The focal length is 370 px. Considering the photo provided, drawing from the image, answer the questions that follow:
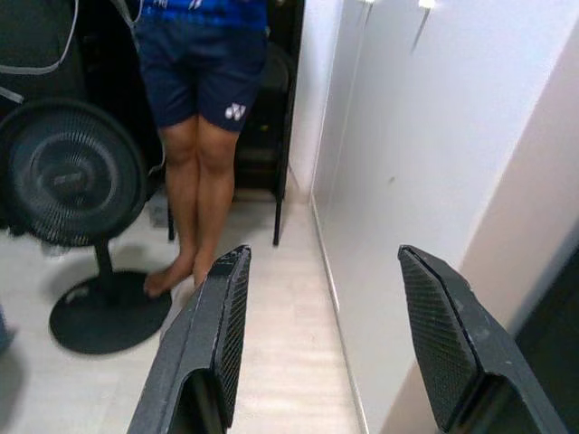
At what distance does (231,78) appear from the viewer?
938 mm

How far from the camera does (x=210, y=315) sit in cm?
7.8

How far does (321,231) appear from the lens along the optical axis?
4.830 feet

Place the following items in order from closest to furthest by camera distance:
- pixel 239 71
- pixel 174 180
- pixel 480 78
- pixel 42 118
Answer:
pixel 480 78
pixel 42 118
pixel 239 71
pixel 174 180

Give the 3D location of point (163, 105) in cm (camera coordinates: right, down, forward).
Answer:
(-34.0, -28.7, 97.4)

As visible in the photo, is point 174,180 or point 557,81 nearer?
point 557,81

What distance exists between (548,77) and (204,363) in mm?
443

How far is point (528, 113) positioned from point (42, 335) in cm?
120.2

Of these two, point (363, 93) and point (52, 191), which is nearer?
point (52, 191)

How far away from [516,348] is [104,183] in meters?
0.908

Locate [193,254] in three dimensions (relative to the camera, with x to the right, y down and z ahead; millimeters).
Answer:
(-327, 139, 1229)

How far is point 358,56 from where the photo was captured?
1.072 metres

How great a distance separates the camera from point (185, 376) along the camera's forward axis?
0.066m

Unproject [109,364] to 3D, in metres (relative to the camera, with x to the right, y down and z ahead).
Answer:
(-0.469, 0.394, 0.945)

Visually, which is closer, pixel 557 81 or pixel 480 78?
pixel 557 81

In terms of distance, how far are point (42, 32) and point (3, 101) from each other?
0.242 metres

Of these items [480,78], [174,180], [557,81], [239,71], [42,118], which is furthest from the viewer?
[174,180]

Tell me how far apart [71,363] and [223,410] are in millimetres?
1083

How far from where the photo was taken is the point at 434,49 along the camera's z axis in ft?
1.959

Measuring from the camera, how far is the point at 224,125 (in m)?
0.988

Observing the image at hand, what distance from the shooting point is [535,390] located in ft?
0.207

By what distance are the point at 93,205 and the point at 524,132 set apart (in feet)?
2.785

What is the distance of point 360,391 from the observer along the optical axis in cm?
87.5
